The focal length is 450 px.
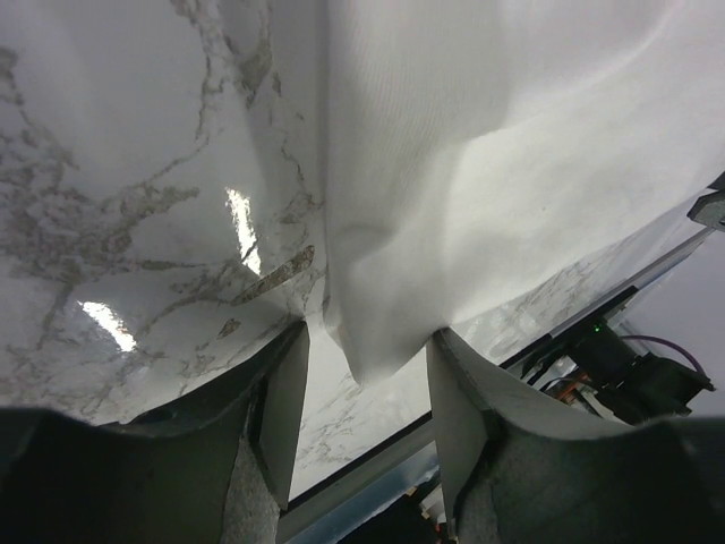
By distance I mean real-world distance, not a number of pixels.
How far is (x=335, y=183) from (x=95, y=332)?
0.207 ft

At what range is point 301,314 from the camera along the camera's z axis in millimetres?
145

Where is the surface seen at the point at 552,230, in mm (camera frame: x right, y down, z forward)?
(61, -14, 147)

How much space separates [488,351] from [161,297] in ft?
1.014

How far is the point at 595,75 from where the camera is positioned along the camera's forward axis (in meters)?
0.108

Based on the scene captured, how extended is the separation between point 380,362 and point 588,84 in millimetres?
92

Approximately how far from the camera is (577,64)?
0.102 metres

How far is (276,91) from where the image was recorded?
80mm

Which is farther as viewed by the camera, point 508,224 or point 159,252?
point 508,224

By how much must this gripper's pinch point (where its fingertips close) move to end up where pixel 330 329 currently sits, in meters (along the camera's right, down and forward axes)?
(-0.013, 0.002, 0.014)

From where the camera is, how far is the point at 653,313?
790 millimetres

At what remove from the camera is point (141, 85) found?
0.217 ft

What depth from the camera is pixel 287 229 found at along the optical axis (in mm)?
109

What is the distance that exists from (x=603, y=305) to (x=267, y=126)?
57.4cm

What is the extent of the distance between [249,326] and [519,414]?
0.274 ft

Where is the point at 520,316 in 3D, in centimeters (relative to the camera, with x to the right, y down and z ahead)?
(11.5, 3.2, 33.5)

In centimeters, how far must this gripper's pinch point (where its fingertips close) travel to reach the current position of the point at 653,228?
34.7

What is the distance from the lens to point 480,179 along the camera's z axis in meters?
0.117

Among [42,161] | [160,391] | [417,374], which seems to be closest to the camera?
[42,161]

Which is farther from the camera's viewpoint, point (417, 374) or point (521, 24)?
point (417, 374)

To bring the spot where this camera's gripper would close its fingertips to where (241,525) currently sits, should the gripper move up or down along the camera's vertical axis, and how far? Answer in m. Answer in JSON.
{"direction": "down", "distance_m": 0.024}

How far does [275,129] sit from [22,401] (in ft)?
0.280

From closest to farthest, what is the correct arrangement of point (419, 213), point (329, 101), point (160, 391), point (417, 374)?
point (329, 101) → point (419, 213) → point (160, 391) → point (417, 374)

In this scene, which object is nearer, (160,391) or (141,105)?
(141,105)

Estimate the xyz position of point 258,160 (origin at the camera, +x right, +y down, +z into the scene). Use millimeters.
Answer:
(-22, -23, 89)

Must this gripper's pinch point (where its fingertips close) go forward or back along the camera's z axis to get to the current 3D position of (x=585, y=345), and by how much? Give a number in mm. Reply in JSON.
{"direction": "forward", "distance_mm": 396}

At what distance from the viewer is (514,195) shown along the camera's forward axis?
5.06 inches
